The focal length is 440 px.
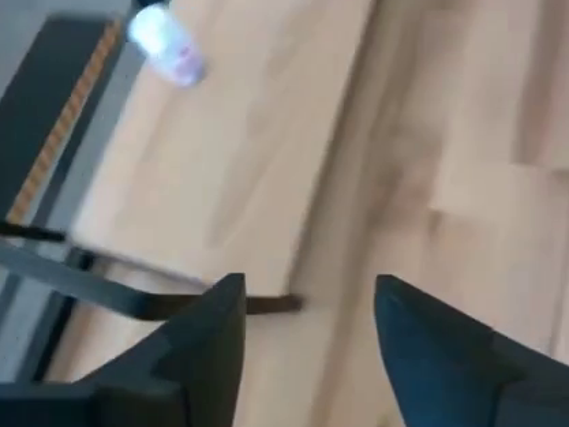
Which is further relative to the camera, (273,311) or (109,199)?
(109,199)

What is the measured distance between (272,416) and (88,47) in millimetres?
1901

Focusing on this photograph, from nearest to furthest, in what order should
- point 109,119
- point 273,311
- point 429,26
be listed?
point 273,311 → point 429,26 → point 109,119

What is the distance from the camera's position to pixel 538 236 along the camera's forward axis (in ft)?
0.933

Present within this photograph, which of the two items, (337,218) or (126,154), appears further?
(126,154)

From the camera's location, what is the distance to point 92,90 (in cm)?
171.0

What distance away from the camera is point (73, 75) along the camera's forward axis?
177.4 centimetres

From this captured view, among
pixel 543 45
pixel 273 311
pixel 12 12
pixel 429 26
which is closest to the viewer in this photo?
pixel 273 311

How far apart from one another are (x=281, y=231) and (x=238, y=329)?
20.7 centimetres

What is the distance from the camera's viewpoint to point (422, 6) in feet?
1.220

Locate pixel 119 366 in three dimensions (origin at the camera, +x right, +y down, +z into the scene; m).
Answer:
(-0.024, 0.022, 0.062)

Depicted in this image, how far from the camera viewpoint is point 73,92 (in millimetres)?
1741

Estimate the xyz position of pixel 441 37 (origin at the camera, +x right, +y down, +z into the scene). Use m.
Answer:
(0.125, -0.141, 0.356)

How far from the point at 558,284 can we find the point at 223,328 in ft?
0.868

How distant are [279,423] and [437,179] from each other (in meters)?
0.202

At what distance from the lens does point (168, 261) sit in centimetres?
31.6

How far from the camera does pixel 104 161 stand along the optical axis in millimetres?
372

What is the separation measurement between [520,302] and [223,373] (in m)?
0.252

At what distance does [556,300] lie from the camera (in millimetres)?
269

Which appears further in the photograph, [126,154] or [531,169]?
[126,154]

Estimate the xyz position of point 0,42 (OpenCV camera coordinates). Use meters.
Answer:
(-1.349, -0.810, 2.041)

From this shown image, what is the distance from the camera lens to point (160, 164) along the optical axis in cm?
35.0

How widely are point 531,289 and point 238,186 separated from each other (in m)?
0.202
